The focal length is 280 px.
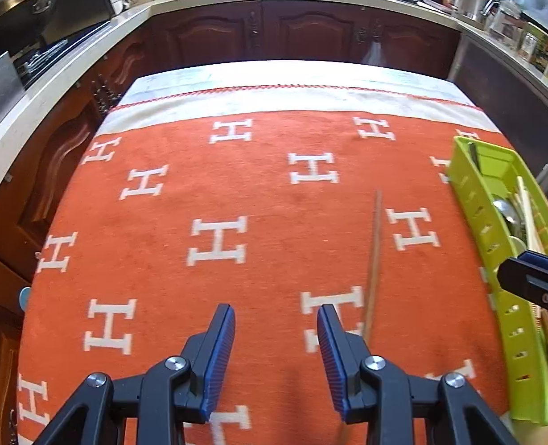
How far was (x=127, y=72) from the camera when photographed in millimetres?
561

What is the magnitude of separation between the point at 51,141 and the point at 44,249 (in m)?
0.218

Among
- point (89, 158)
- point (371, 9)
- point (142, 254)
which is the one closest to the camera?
point (142, 254)

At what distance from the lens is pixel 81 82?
367mm

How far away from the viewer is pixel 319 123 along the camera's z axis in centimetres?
31.7

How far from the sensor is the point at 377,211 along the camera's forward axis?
0.240 metres

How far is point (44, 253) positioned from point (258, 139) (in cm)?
26.9

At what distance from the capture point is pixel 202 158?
0.920 feet

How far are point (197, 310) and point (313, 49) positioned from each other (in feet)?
3.013

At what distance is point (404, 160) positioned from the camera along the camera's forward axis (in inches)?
11.13

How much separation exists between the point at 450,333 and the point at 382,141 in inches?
8.87

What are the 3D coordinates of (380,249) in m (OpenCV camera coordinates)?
(0.089, 0.022, 0.217)

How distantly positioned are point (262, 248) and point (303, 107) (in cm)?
21.4

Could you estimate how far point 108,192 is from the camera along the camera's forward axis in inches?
10.05

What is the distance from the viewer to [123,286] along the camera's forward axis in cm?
19.7

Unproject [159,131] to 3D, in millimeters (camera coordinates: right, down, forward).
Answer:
(-145, -116, 313)

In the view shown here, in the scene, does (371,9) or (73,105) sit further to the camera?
(371,9)

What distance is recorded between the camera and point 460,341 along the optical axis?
16.7 centimetres

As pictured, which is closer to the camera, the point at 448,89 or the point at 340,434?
the point at 340,434

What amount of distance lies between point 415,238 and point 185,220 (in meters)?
0.206

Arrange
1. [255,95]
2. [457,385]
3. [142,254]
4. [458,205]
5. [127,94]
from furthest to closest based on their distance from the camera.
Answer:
1. [127,94]
2. [255,95]
3. [458,205]
4. [142,254]
5. [457,385]

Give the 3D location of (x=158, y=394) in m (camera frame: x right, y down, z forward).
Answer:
(-0.032, 0.047, 0.060)

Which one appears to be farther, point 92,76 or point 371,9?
point 371,9
